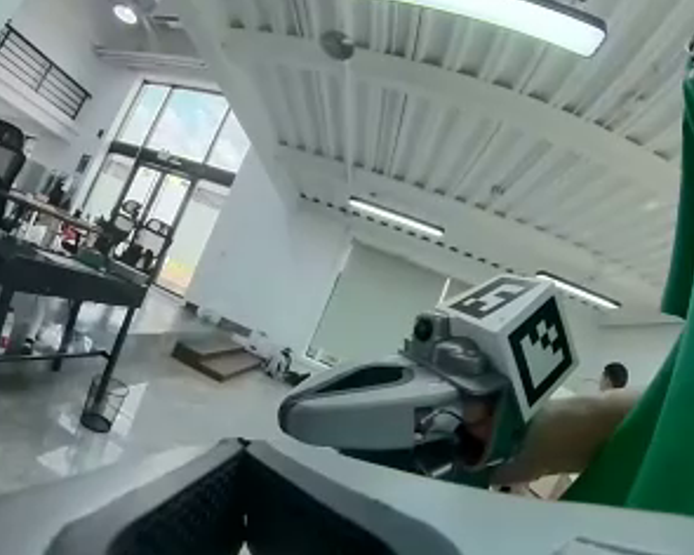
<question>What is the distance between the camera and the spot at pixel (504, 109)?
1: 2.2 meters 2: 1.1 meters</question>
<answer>1</answer>
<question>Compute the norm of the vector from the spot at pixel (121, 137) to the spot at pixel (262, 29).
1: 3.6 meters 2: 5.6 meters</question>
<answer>1</answer>
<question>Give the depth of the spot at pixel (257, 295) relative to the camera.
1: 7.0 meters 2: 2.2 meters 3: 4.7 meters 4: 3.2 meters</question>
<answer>3</answer>
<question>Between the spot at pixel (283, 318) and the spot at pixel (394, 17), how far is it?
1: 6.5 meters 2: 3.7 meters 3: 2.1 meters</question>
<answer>2</answer>
